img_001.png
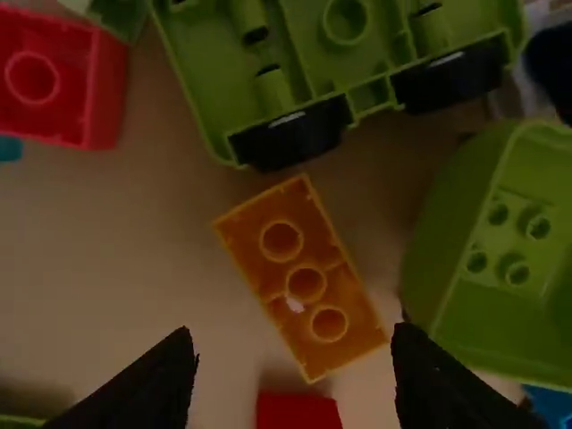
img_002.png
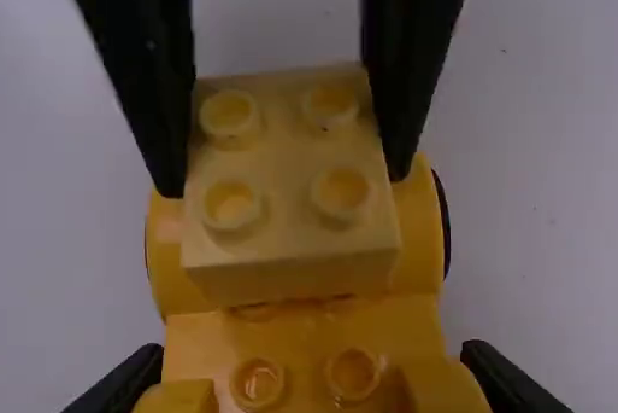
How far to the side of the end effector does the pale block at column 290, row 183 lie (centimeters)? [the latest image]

Left by 0.5cm

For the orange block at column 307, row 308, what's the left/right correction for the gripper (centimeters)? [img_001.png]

Right by 0.4cm

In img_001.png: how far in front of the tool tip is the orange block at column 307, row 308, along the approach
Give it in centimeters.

2.0cm

